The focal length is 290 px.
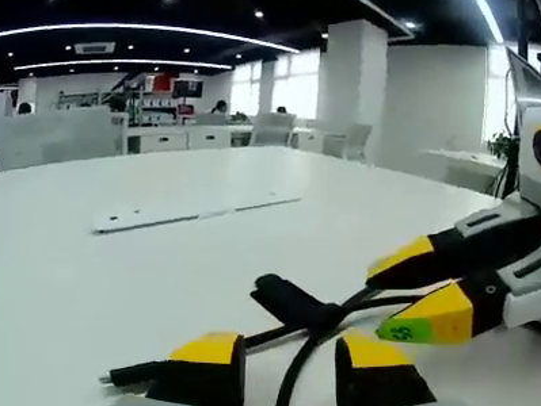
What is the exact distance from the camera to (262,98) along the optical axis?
655.3 centimetres

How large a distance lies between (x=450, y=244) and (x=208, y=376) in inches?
6.13

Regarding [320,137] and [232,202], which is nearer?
[232,202]

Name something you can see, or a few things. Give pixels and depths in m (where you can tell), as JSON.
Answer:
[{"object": "white desk", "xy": [7, 286]}, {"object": "black Velcro strap", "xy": [285, 297], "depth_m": 0.192}, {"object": "flat white strip", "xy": [197, 211], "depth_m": 0.354}]

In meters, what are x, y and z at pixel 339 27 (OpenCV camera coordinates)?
(1.111, -2.891, 3.966)

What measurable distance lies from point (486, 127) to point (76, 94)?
8.447 metres

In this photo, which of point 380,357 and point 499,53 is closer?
point 380,357

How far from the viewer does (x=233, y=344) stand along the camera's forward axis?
0.095 m

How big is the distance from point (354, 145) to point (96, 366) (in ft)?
11.949

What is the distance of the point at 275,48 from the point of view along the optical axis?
5.737 m

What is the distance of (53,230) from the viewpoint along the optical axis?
0.869ft

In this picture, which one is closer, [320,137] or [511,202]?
[511,202]

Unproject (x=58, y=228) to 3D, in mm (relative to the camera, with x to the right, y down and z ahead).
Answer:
(-254, 31, 273)

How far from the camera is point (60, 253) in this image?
8.65 inches

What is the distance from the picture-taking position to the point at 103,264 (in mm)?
216

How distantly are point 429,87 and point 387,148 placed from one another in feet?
4.977

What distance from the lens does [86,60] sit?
486.8 cm

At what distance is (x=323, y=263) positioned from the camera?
0.246 metres
